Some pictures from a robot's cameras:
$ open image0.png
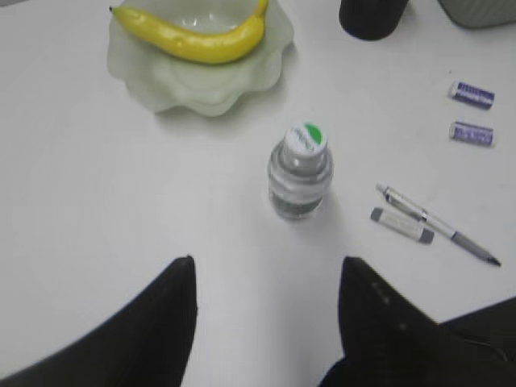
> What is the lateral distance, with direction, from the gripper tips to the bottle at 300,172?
Just about 29 mm to the right.
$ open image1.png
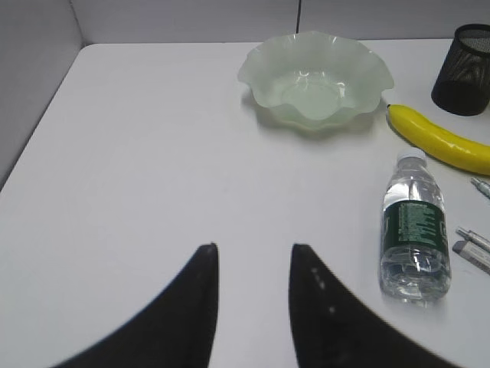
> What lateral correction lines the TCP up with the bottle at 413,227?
Something like 146 mm to the right.
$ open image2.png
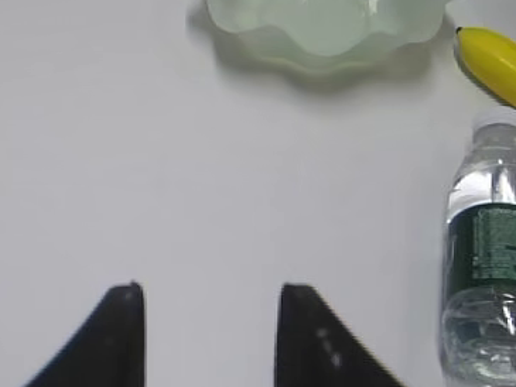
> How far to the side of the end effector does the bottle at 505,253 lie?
Around 146 mm to the right.
